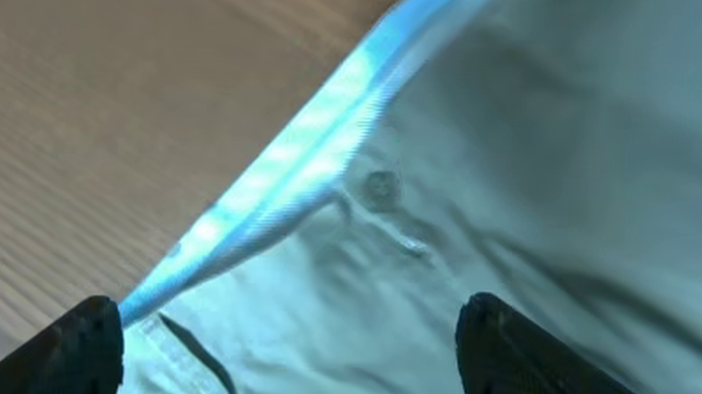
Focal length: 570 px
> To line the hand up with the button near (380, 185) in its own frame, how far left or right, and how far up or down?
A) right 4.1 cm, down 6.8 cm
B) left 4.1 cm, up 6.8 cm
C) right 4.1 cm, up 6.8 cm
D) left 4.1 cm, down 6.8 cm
A
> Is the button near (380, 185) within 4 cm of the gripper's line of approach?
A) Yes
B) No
B
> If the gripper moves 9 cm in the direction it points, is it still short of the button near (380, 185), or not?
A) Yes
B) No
A
